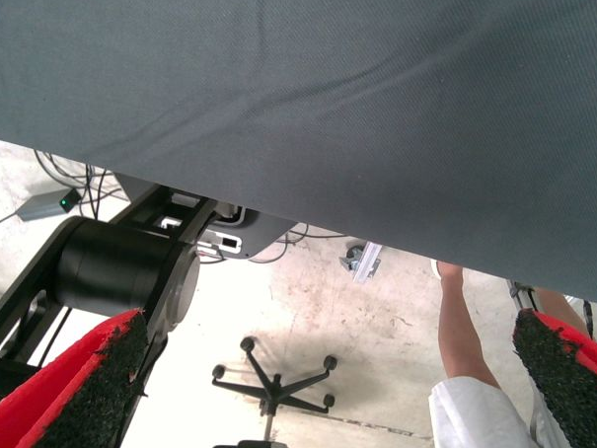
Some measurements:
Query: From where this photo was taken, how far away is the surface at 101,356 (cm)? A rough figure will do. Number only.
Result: 7
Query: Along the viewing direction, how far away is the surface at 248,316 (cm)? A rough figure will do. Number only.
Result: 180
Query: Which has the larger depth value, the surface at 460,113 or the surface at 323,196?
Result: surface at 323,196
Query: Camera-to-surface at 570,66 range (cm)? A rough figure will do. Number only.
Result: 15
